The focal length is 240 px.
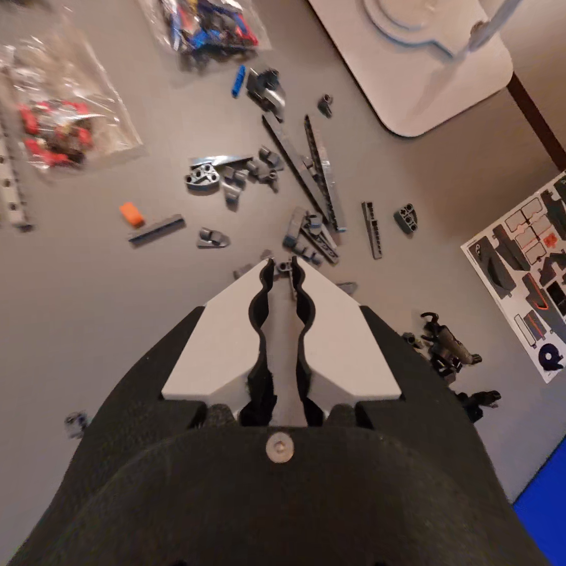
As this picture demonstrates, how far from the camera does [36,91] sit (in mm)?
161

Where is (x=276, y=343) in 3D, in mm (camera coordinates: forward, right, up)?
(182, -5, -47)

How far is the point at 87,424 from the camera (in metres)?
0.16

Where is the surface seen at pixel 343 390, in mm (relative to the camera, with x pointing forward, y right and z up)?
(65, 16, -29)

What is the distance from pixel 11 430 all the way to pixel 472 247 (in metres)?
0.37

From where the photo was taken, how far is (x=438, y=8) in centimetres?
22.5

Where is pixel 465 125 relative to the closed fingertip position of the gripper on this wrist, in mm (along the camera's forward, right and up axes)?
(76, 175, 137)

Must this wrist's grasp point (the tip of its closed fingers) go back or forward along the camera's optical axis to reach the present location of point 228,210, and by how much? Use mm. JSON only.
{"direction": "forward", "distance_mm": 32}

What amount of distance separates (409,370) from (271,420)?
5.48 inches

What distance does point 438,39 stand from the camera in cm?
22.1

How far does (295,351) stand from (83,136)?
0.22m

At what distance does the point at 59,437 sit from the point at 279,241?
7.77 inches

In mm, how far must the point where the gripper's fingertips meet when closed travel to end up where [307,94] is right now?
158

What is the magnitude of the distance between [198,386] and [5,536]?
20.8 cm

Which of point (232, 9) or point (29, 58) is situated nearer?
point (29, 58)

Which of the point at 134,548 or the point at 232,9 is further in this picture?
the point at 232,9

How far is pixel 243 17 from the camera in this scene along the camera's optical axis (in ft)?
0.63

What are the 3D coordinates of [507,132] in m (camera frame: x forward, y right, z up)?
(0.236, 0.223, 0.149)

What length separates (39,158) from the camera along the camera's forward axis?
0.17m

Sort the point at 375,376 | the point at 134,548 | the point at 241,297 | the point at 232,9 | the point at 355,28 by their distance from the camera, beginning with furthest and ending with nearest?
the point at 355,28, the point at 232,9, the point at 241,297, the point at 375,376, the point at 134,548

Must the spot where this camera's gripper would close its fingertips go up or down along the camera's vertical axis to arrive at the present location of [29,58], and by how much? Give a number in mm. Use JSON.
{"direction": "up", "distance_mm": 141}

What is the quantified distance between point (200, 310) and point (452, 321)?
21.6 centimetres

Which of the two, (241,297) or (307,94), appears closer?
(241,297)

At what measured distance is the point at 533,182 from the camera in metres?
0.24

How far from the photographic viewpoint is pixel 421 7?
21.6cm

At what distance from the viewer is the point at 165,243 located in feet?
0.57

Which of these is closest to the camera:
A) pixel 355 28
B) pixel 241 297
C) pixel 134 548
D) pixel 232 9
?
pixel 134 548
